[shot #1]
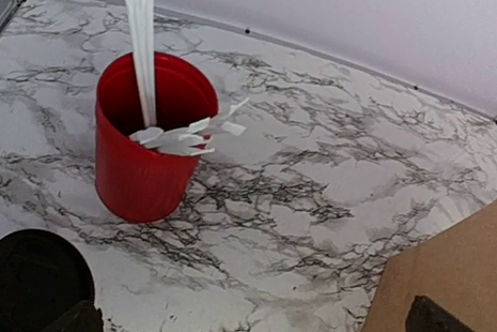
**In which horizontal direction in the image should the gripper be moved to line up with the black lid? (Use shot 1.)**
left

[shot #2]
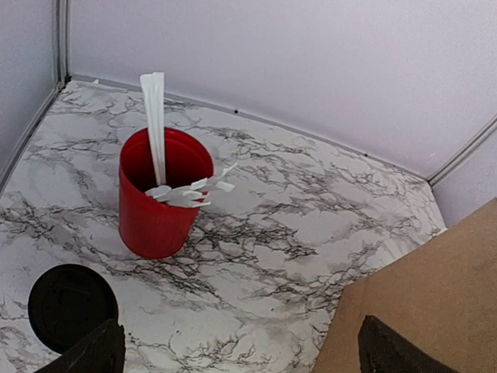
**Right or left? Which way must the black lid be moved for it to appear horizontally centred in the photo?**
right

